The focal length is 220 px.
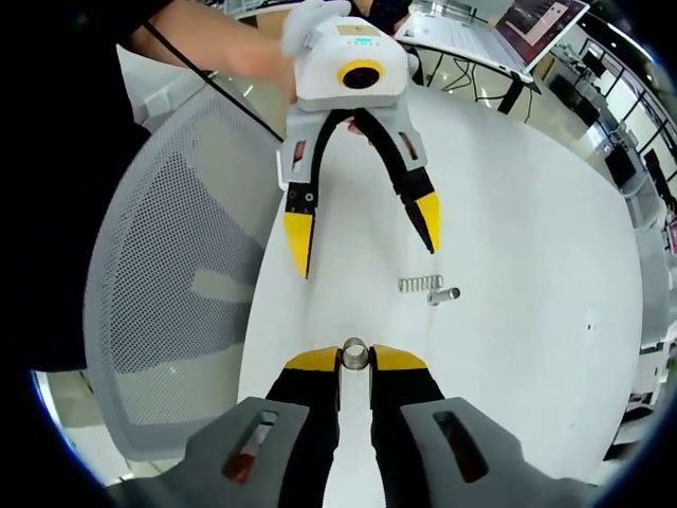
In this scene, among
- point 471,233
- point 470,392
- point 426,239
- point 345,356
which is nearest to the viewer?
point 345,356

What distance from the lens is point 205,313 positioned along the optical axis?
0.21 meters

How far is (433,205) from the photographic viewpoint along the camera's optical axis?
167 millimetres

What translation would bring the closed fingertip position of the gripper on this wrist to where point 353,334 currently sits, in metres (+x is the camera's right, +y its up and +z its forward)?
(0.001, -0.032, 0.108)

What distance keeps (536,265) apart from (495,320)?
4.91 inches

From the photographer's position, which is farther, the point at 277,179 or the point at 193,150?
the point at 277,179

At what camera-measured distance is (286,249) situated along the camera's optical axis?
0.869 ft

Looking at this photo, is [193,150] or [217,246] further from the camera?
[217,246]

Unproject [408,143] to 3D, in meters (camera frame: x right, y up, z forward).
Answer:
(0.047, 0.083, 0.158)

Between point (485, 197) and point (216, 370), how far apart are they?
0.45 metres

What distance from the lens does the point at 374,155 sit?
1.025ft

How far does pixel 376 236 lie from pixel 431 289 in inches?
3.62

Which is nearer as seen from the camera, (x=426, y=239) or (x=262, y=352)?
(x=426, y=239)

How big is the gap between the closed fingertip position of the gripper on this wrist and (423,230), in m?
0.10

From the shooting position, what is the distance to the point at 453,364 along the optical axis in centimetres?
22.0

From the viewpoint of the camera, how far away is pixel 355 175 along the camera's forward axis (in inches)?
11.80

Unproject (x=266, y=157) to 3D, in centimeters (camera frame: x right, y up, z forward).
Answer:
(-11.2, 12.4, 26.9)

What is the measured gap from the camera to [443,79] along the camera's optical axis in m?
0.73

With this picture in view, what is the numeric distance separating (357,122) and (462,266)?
0.685 ft

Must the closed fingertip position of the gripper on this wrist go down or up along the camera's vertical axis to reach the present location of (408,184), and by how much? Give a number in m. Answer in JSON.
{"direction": "up", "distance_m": 0.112}

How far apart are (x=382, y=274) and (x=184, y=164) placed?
0.825 feet

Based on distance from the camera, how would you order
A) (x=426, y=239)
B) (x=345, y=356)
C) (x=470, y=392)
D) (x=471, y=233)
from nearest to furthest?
(x=345, y=356) → (x=426, y=239) → (x=470, y=392) → (x=471, y=233)

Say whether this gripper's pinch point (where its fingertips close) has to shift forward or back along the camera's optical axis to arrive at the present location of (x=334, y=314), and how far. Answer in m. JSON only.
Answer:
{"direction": "forward", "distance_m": 0.115}

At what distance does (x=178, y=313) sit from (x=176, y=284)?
3.4 cm

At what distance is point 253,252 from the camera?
0.27 m

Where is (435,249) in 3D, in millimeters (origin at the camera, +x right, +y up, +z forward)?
(71, 0, 175)

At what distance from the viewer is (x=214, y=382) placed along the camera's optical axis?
211mm
